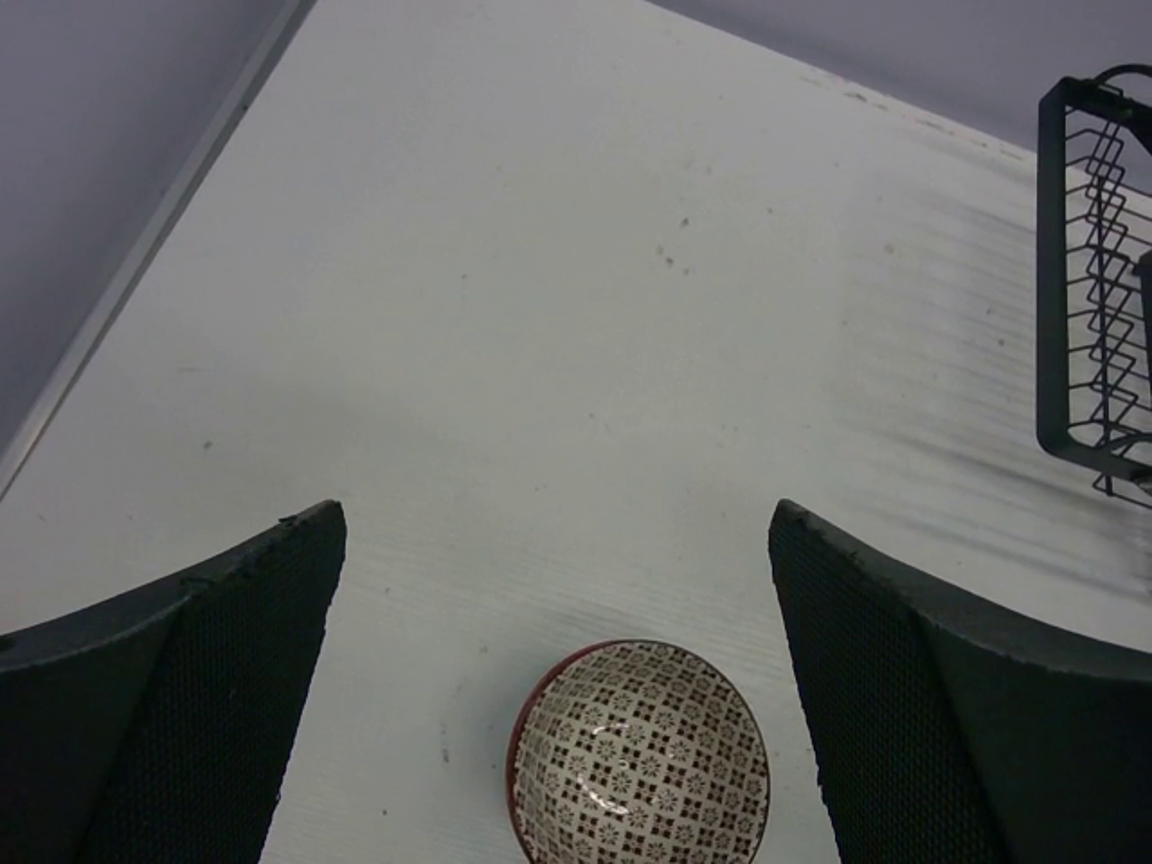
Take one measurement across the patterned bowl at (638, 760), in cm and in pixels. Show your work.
Physical size ≈ 11.5 cm
Edges: (510, 752), (764, 752)
Size in the image = 764 - 510 = 254 px
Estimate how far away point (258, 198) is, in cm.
45.2
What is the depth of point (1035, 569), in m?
0.463
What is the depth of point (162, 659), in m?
0.087
